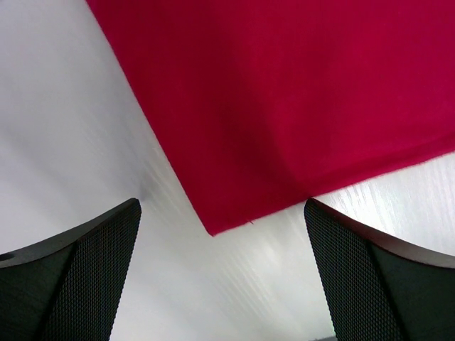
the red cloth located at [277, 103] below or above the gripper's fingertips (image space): above
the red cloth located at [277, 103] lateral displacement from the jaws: right: 2.5 cm
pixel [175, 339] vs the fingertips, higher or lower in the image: lower
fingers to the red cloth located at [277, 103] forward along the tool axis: 2.1 cm
